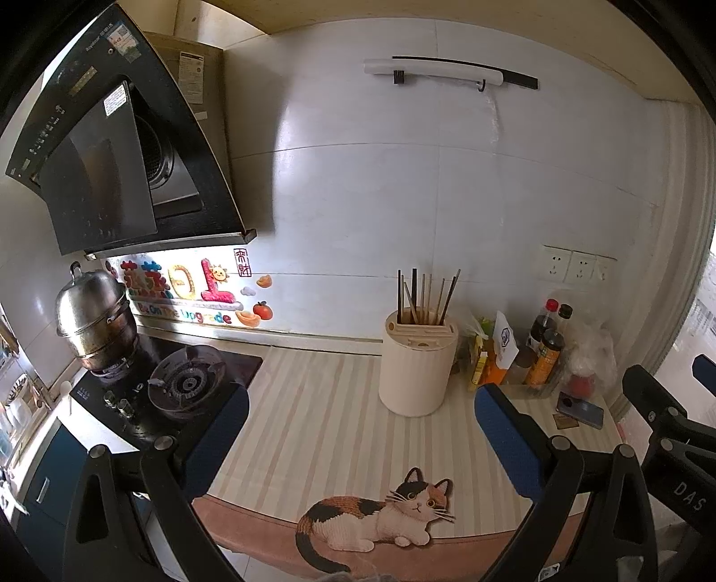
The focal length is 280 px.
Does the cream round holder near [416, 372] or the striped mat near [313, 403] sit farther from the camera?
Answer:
striped mat
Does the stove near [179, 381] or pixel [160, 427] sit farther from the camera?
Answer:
stove near [179, 381]
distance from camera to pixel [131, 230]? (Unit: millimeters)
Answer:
416
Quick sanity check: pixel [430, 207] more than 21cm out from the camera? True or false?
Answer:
True
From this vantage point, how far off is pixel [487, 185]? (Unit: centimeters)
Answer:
47.1
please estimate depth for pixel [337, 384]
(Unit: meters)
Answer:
0.621
